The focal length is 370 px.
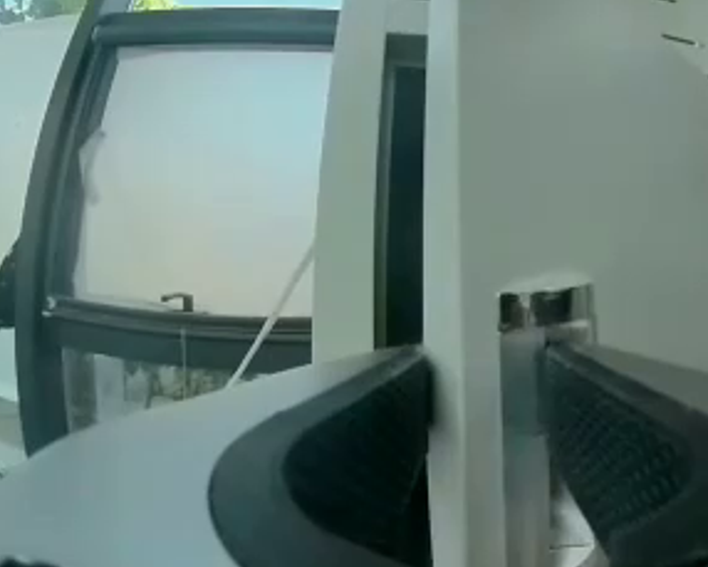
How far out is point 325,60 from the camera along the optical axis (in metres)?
0.943

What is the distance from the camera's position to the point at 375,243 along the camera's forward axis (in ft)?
0.647

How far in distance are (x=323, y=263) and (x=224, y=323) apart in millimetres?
767

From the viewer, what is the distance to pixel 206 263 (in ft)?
3.154

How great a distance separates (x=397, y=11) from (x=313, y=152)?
0.778 meters

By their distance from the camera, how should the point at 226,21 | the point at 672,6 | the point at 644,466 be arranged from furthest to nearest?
the point at 226,21
the point at 672,6
the point at 644,466

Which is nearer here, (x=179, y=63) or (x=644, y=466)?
(x=644, y=466)

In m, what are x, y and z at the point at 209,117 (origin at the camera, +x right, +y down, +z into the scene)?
(-0.410, -0.416, 0.970)

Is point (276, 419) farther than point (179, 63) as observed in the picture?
No

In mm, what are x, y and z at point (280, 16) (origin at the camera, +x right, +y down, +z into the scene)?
(-253, -714, 907)

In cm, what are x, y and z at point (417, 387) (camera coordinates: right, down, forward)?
(1.6, 2.8, 10.2)

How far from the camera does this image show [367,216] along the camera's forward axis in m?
0.194

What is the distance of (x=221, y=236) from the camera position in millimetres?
959

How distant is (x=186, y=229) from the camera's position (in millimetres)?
967

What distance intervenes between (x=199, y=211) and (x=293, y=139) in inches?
11.70

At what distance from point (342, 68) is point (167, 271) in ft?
2.966

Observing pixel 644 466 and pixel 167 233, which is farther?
pixel 167 233

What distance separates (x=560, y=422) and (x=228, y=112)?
1.074m

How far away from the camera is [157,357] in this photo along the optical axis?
36.09 inches

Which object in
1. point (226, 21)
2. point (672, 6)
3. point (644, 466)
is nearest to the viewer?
point (644, 466)

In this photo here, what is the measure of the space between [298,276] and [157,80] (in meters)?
0.702

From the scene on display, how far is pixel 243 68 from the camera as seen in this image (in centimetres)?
96.4

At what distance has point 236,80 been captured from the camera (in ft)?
3.170
